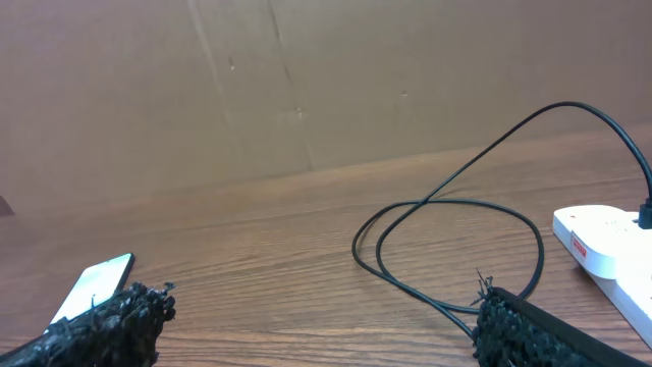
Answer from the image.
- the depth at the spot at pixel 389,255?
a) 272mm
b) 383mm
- b)
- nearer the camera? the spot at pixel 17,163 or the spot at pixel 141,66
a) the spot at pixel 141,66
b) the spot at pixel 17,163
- a)
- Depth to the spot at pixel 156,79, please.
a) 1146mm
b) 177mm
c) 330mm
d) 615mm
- d)
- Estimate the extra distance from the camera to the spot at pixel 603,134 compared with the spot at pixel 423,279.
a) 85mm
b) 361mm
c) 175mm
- c)
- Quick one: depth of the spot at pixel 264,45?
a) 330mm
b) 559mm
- b)
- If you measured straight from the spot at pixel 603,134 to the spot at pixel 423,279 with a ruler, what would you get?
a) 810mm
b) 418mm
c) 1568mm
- b)
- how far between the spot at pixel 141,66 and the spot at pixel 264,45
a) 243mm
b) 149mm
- a)
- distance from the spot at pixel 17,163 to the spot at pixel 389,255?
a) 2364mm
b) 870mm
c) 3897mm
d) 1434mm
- b)
